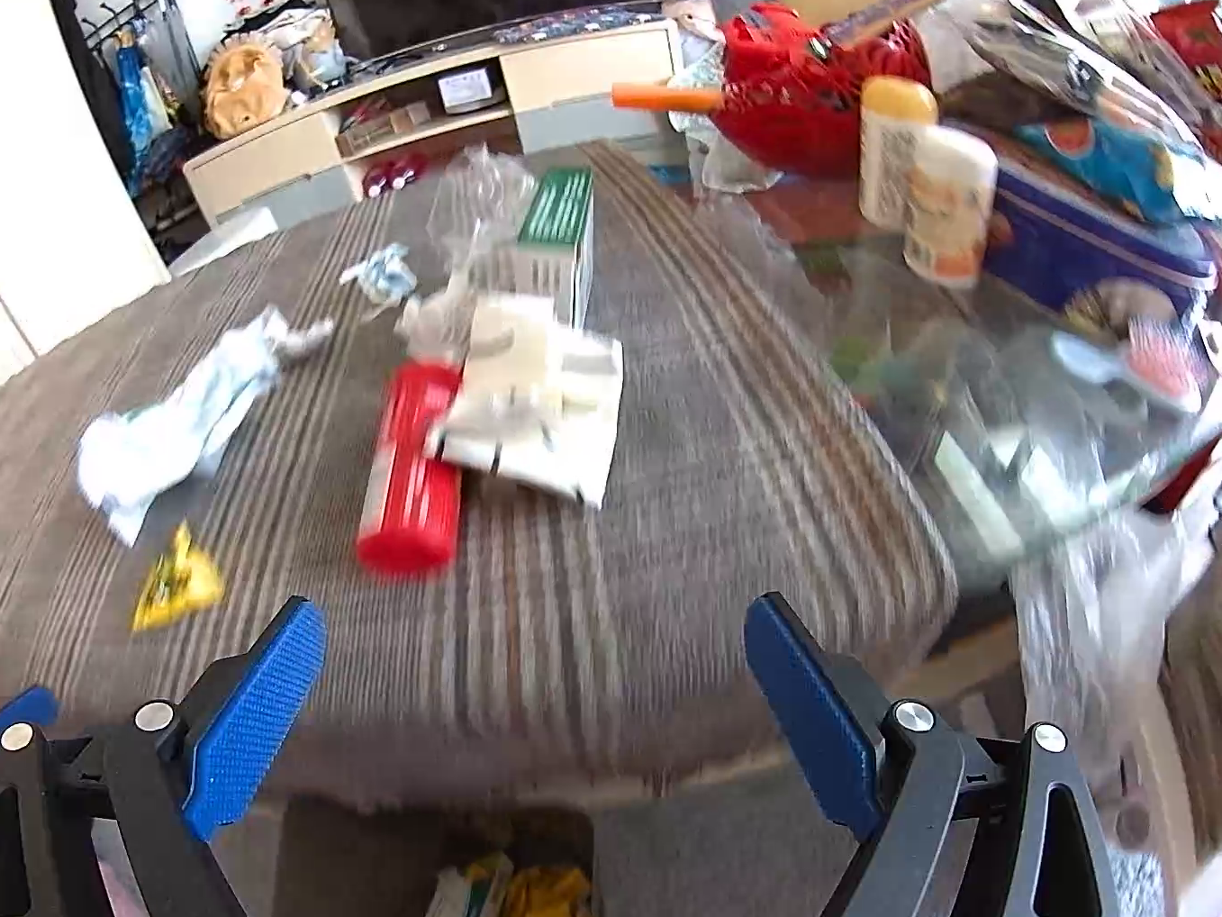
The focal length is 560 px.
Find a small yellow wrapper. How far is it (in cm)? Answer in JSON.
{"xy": [177, 579], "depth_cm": 19.7}
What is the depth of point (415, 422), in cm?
20.3
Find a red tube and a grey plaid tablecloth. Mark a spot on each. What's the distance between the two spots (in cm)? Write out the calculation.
Red tube: pixel (411, 474), depth ≈ 18.5 cm
Grey plaid tablecloth: pixel (621, 582), depth ≈ 17.0 cm
Difference in the image plane ≈ 7.6 cm
Depth difference = 18.5 - 17.0 = 1.5 cm
Total distance = sqrt(difference in the image plane^2 + depth difference^2) = sqrt(7.6^2 + 1.5^2) = 7.7 cm
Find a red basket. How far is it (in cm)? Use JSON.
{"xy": [801, 86], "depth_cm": 28.1}
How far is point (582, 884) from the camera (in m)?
0.344
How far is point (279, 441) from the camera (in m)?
0.263
